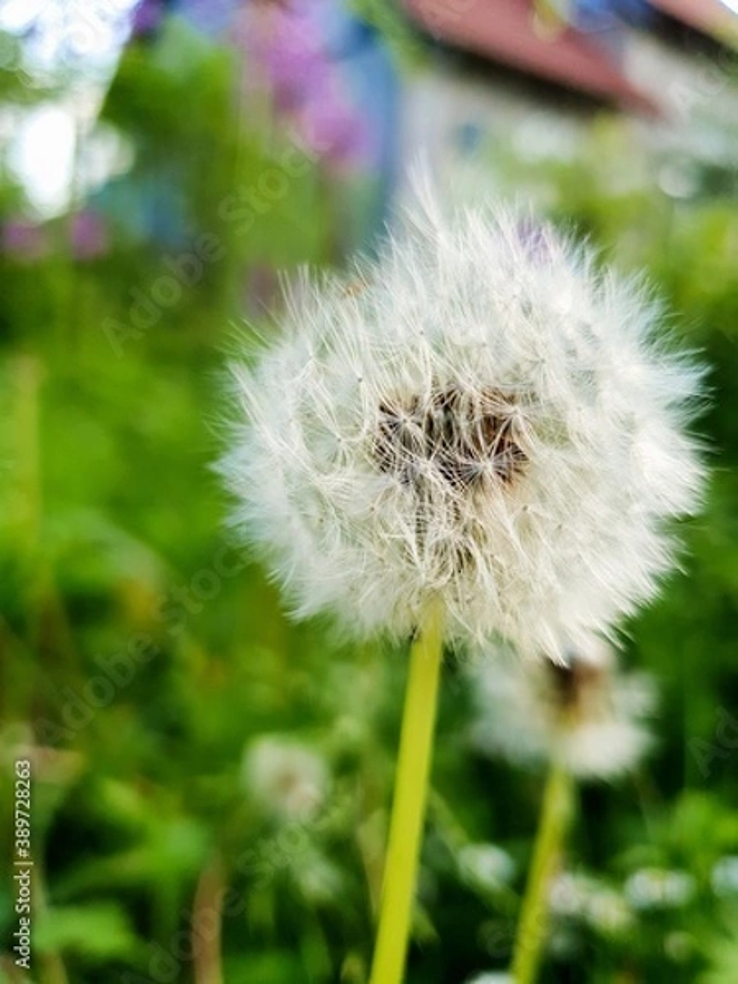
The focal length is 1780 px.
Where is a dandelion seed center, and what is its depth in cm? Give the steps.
Pixel: (450, 438)
Opposite edges: (376, 435), (517, 441)
Apparent span = √((517 − 376)² + (441 − 435)²) = 141 px
Real span ≈ 1.4 cm
Distance = focal length × real span / apparent span = 1780 × 1.4 / 141 = 17.7 cm
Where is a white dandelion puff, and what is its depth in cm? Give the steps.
Pixel: (468, 438)
Opposite edges: (235, 438), (687, 438)
Apparent span = 687 − 235 = 452 px
Real span ≈ 4.5 cm
Distance = focal length × real span / apparent span = 1780 × 4.5 / 452 = 17.7 cm
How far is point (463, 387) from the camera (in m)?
0.175
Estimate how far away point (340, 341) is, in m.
0.180
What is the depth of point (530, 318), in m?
0.178
